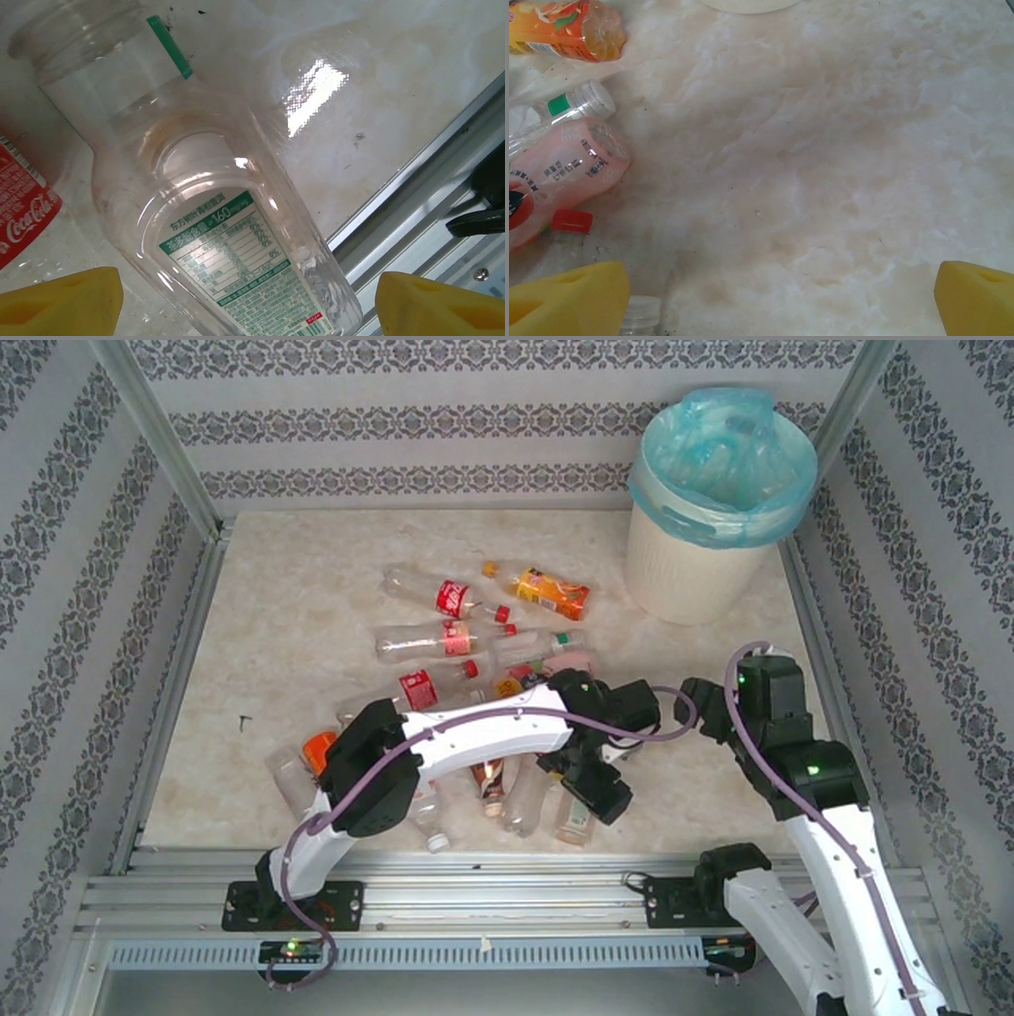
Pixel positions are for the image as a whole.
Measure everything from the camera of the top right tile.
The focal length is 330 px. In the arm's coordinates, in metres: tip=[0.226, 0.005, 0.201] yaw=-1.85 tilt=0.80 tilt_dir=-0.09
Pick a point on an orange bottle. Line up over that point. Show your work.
Orange bottle: pixel (560, 28)
Where the gripper would land: (824, 269)
Offset right in the image ~ -0.247 m
Offset up in the image ~ 0.226 m
Image right, in the arm's axes = (cos(yaw), sin(yaw)) = (cos(-1.85), sin(-1.85)) = (-0.276, -0.961)
Image up, in the arm's axes = (-sin(yaw), cos(yaw)) = (0.961, -0.276)
Move = offset right * image right + offset up * image up = -0.247 * (-0.276, -0.961) + 0.226 * (0.961, -0.276) = (0.285, 0.175) m
Target = tip + move = (0.226, 0.005) + (0.285, 0.175) = (0.511, 0.180) m
Length of the move = sqrt(0.285**2 + 0.175**2) = 0.334 m
Lined up already (within 0.02 m)? 0.334 >= 0.02, so no
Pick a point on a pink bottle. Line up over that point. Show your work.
Pink bottle: pixel (568, 164)
Where the gripper would land: (824, 269)
Offset right in the image ~ -0.204 m
Offset up in the image ~ 0.082 m
Image right, in the arm's axes = (cos(yaw), sin(yaw)) = (cos(-1.85), sin(-1.85)) = (-0.276, -0.961)
Image up, in the arm's axes = (-sin(yaw), cos(yaw)) = (0.961, -0.276)
Move = offset right * image right + offset up * image up = -0.204 * (-0.276, -0.961) + 0.082 * (0.961, -0.276) = (0.135, 0.173) m
Target = tip + move = (0.226, 0.005) + (0.135, 0.173) = (0.361, 0.178) m
Length of the move = sqrt(0.135**2 + 0.173**2) = 0.219 m
Lined up already (within 0.02 m)? 0.219 >= 0.02, so no
